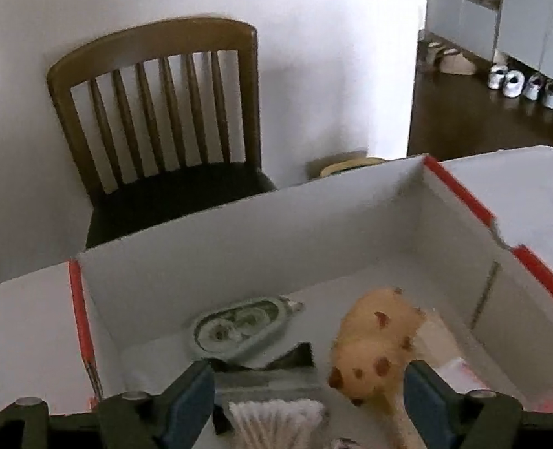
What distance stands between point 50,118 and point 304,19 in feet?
2.073

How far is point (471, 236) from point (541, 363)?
10.5 centimetres

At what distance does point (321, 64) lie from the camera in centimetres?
118.2

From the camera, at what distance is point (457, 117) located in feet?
7.072

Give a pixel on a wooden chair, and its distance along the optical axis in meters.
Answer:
(160, 116), 1.078 meters

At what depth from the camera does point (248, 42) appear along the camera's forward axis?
965 millimetres

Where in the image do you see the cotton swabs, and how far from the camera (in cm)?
(273, 446), 27.5 cm

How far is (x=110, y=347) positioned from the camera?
1.080 ft

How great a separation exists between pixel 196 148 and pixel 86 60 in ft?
1.137

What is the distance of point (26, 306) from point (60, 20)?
0.708 metres

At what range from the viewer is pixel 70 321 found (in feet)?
1.307

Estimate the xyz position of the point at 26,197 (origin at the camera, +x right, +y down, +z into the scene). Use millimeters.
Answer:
(-606, -73, 1063)

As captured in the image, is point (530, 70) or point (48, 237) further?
point (530, 70)

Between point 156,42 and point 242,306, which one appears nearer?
point 242,306

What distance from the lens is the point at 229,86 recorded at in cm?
105.7

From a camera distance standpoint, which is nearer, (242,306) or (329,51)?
(242,306)

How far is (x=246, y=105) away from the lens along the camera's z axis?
1062 mm

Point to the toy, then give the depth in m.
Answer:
[374,342], 0.286 m

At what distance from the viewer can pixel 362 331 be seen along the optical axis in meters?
0.292

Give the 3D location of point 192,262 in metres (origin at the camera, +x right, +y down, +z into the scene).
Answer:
(-0.060, 0.027, 0.343)
